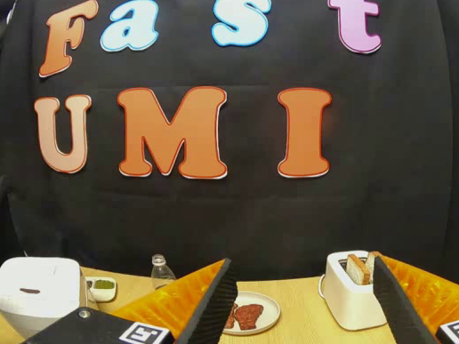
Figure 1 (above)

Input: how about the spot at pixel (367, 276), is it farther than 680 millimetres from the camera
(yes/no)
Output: no
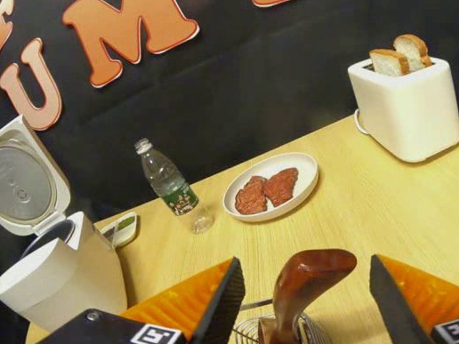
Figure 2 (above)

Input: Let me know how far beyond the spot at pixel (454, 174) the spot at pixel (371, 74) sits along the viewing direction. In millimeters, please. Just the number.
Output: 60
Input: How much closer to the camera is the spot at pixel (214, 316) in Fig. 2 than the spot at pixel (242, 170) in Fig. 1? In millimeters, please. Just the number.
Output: 772
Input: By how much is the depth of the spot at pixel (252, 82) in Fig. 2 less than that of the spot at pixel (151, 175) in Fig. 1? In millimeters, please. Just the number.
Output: 196
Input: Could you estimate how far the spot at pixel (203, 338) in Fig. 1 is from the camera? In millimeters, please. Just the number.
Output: 98
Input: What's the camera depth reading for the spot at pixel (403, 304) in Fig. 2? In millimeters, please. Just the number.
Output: 86
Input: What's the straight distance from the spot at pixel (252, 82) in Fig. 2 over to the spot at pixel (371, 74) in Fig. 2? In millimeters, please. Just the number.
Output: 385
